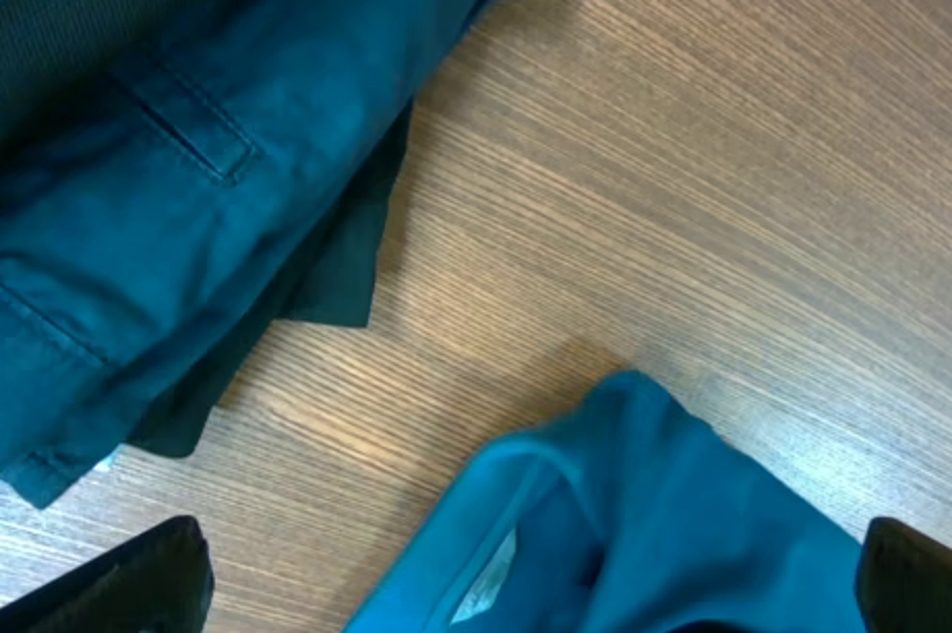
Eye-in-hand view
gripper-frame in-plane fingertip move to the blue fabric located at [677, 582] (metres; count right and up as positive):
[0.05, -0.11]
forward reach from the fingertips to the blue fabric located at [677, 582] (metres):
0.10
